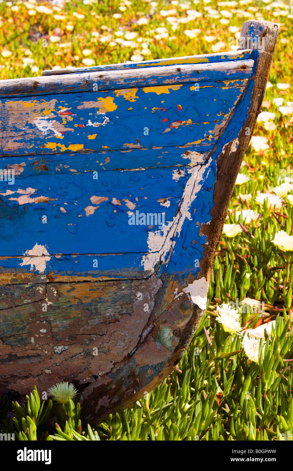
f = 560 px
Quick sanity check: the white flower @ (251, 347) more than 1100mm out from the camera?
Yes.

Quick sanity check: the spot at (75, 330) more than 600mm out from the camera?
Yes.

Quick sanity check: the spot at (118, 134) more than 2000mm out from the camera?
No.

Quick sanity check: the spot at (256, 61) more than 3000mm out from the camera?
No.

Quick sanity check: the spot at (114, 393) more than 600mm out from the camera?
Yes.

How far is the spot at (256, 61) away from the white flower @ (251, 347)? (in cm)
Around 68.7cm.

